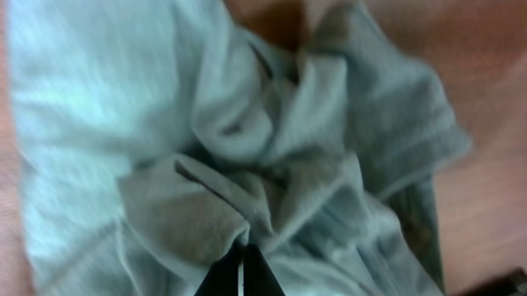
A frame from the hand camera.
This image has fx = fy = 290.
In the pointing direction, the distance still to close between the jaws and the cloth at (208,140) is 0.037 m.
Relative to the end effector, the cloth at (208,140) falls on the left.
